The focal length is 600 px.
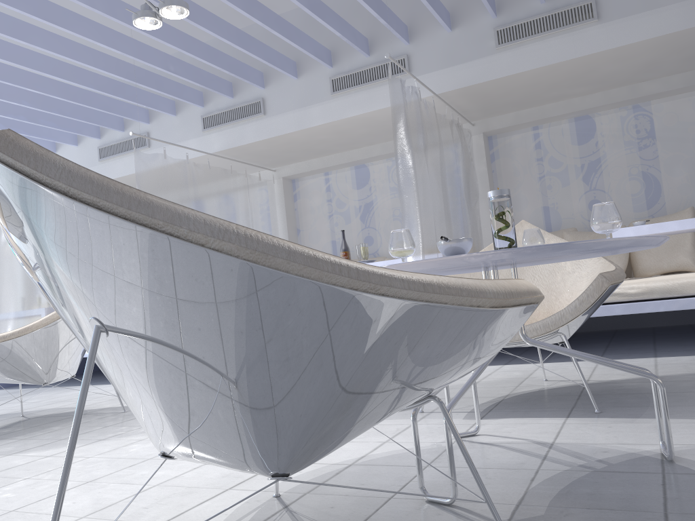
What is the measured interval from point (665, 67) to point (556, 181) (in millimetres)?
1242

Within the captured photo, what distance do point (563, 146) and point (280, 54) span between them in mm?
2628

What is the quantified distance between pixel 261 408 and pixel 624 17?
426 cm

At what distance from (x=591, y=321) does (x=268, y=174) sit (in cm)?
361

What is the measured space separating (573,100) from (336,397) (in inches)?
198

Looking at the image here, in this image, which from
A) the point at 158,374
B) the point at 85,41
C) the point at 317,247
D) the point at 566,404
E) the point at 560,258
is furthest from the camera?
the point at 317,247

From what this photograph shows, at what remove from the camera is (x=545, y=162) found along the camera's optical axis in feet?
18.0

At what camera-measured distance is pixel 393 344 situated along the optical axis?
82 cm

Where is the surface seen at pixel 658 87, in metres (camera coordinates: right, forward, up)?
(2.53, 4.89, 1.41)

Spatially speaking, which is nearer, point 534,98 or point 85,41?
point 534,98

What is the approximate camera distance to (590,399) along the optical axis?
6.76 feet

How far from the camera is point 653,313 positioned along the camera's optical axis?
489 centimetres

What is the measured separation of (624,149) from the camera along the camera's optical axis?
5.19 meters

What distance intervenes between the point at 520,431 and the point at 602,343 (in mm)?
2494

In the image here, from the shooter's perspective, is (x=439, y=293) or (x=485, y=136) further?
(x=485, y=136)

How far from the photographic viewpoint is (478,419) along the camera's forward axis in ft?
6.27

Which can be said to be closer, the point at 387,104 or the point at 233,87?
the point at 387,104

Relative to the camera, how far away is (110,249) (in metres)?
0.79

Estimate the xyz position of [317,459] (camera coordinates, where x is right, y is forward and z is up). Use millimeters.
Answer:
(-46, 921, -305)

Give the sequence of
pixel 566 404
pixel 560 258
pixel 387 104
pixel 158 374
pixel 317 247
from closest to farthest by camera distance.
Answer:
1. pixel 158 374
2. pixel 560 258
3. pixel 566 404
4. pixel 387 104
5. pixel 317 247

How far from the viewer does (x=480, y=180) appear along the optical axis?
5.54 meters

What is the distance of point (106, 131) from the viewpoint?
632cm

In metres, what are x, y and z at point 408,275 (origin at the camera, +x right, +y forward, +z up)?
(0.08, 0.80, -0.02)
